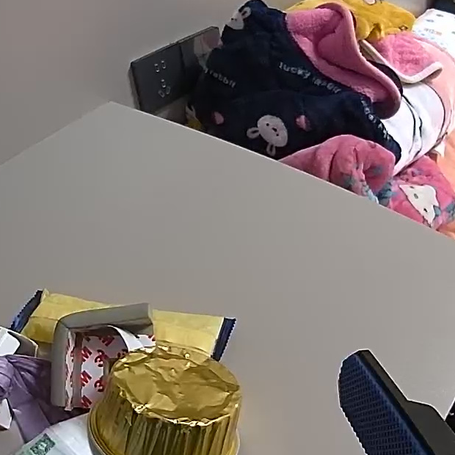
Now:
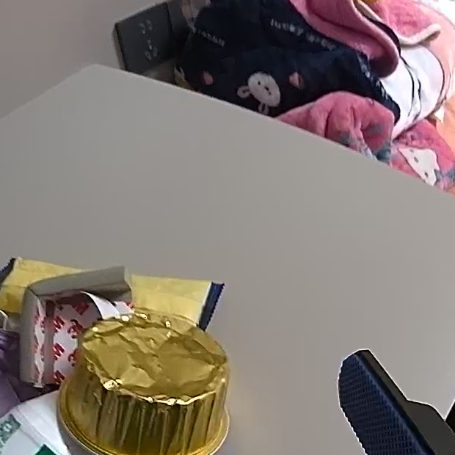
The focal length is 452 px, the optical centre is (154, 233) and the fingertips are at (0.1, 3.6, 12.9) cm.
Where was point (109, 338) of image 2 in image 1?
[136, 368]
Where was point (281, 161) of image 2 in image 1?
[287, 203]
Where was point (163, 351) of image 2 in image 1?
[183, 379]
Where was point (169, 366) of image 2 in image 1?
[189, 393]
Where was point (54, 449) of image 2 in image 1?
out of view
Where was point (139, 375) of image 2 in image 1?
[163, 400]
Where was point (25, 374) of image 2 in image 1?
[56, 399]
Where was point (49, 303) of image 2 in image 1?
[78, 335]
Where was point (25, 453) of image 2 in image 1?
out of view
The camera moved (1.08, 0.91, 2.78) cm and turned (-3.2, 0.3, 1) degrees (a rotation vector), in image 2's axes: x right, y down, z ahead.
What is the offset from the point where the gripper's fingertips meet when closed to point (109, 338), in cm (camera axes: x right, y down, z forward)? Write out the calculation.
Same point in image 1: (136, 368)
Lens distortion: small
Corrected for the turn = (136, 368) rotated by (3.2, -0.3, -1) degrees = (136, 341)
Shift in x = 136 − 109 = 27 px
Pixels from centre = 136 − 154 = -18 px
Depth = (focal length × move right − pixels from centre × move ahead) / shift = (452 × 1.08 − (-18) × 2.78) / 27 = (488.16 − (-50.04)) / 27 = 538.2 / 27 = 19.9 cm
Right of the camera = (x − centre x) × depth / focal length = (109 − 154) × 19.9 / 452 = -2.0 cm
Down from the camera = (y − centre y) × depth / focal length = (338 − 233) × 19.9 / 452 = 4.6 cm
From the fingertips = (right, down, depth) − fingertips = (-2.0, 4.6, 19.9) − (0.1, 3.6, 12.9) = (-2.1, 1.0, 7.0) cm
Between the fingers? no
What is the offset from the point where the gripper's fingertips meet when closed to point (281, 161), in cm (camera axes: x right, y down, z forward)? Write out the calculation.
Same point in image 1: (287, 203)
Lens distortion: too large to triangulate
Depth by eye ≈ 34.4 cm
Right of the camera ≈ 10.0 cm
Down from the camera ≈ -5.7 cm
From the fingertips = (right, down, depth) − fingertips = (10.0, -5.7, 34.4) − (0.1, 3.6, 12.9) = (9.9, -9.3, 21.5) cm
Between the fingers? no
